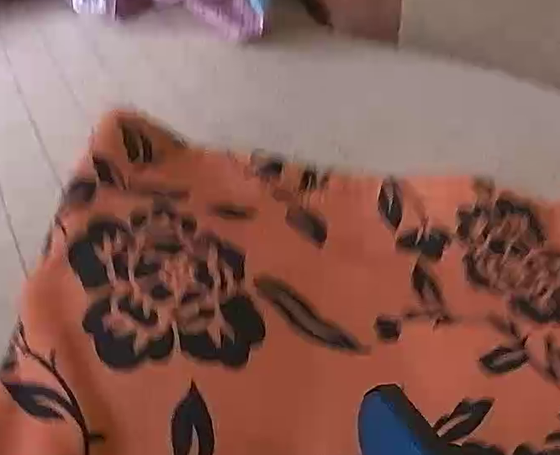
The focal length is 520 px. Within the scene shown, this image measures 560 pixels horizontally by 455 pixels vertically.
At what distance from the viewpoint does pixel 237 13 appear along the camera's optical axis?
40.7 centimetres

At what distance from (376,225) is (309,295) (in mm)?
62

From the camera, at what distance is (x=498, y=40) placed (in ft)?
1.54

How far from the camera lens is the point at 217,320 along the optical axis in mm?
180

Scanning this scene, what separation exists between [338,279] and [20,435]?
136 millimetres

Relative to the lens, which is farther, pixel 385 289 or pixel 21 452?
pixel 385 289

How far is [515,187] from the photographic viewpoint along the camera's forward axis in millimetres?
320

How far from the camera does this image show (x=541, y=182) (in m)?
0.33

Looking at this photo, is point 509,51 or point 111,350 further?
point 509,51

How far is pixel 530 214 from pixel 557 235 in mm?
21

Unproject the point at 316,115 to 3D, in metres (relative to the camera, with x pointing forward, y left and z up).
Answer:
(0.349, -0.027, 0.076)

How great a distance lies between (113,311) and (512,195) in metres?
0.21

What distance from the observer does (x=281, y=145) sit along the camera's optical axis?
319 mm

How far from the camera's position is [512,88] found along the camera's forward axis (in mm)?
442

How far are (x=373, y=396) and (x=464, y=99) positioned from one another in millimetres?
352

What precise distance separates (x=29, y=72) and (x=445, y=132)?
0.32 meters

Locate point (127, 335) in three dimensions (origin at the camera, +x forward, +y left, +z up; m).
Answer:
(0.169, 0.051, -0.038)

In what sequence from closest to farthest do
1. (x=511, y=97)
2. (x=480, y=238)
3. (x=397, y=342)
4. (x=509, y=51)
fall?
(x=397, y=342)
(x=480, y=238)
(x=511, y=97)
(x=509, y=51)

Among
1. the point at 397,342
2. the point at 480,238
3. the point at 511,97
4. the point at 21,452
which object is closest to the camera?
the point at 21,452

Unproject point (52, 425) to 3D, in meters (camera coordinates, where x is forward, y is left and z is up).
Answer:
(0.143, 0.069, -0.063)

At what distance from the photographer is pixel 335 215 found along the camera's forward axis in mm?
244

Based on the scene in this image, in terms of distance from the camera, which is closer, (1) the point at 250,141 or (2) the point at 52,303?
(2) the point at 52,303

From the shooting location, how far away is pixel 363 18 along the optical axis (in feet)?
1.60
